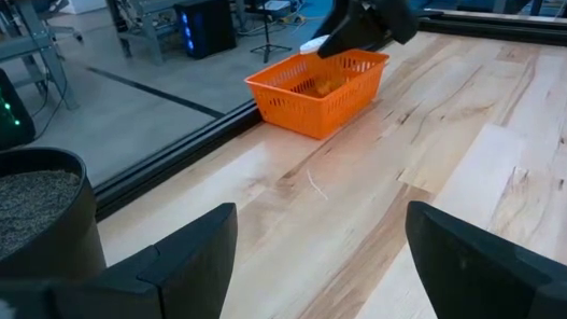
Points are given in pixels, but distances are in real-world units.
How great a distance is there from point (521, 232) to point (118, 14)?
379.1 cm

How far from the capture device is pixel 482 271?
6.8 cm

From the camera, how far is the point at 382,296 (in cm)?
22.4

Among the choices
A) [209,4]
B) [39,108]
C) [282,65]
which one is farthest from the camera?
[209,4]

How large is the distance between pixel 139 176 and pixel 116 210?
0.122 ft

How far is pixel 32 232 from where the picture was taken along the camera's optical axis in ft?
0.59

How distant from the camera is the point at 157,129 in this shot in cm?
218.2

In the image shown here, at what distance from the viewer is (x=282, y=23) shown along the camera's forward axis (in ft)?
12.76

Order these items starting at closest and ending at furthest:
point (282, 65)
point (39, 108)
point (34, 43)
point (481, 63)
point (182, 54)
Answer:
1. point (282, 65)
2. point (481, 63)
3. point (34, 43)
4. point (39, 108)
5. point (182, 54)

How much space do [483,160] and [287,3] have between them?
12.706 feet

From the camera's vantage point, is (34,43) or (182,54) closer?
(34,43)

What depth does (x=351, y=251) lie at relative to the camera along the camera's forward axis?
256mm

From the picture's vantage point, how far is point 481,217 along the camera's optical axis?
27.1cm

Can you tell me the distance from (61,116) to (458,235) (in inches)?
113.83

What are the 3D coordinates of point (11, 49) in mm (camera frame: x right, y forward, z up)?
(-1527, 1975, 619)

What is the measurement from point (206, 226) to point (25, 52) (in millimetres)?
2524

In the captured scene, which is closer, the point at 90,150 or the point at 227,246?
the point at 227,246

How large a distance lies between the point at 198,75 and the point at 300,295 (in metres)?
2.85

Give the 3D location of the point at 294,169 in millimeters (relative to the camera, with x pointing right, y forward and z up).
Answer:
(11, 348, -10)

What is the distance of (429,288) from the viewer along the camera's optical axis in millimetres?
90

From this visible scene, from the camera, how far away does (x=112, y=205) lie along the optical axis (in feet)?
1.04

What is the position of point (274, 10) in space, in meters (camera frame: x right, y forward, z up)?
(-0.090, 3.684, 1.580)

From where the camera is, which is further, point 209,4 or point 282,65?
point 209,4
